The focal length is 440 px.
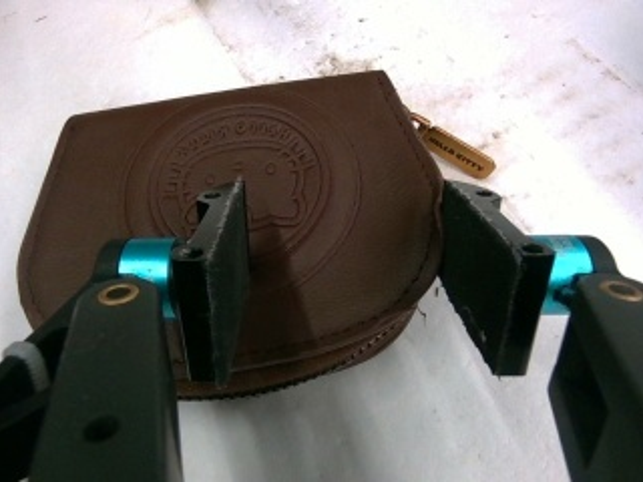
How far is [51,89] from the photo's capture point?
168 mm

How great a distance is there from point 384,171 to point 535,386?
6.8 centimetres

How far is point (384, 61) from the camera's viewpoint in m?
0.170

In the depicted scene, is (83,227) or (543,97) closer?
(83,227)

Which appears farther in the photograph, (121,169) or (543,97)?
(543,97)

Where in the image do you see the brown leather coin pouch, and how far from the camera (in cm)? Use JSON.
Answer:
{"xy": [322, 225], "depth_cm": 10.1}

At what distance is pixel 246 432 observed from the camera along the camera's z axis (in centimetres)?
11.0

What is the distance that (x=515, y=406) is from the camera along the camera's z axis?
11.2 cm

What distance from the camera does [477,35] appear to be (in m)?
0.175

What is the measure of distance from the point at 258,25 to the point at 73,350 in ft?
0.536

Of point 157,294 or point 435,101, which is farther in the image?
point 435,101

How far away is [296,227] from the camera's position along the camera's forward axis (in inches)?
3.99

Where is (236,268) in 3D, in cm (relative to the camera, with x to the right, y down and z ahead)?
(-1.7, 0.5, 8.7)

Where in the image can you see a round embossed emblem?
(242,171)

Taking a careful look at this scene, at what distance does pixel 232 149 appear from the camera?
11.5cm

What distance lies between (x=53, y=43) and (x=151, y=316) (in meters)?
0.174

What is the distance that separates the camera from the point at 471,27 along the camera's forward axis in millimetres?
178

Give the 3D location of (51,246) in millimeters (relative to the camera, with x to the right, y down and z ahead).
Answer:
(-66, 1, 104)

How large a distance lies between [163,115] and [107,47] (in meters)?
0.082

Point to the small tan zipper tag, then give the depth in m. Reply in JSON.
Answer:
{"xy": [455, 149], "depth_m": 0.142}
